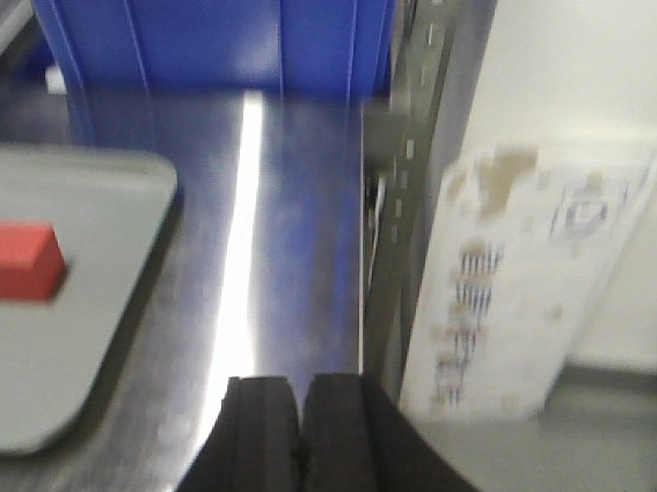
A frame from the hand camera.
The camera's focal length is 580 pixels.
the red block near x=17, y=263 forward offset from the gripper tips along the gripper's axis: 20.8 cm.
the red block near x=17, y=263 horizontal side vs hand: Left.
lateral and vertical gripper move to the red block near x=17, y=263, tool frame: 15.8 cm to the left / 5.2 cm down.
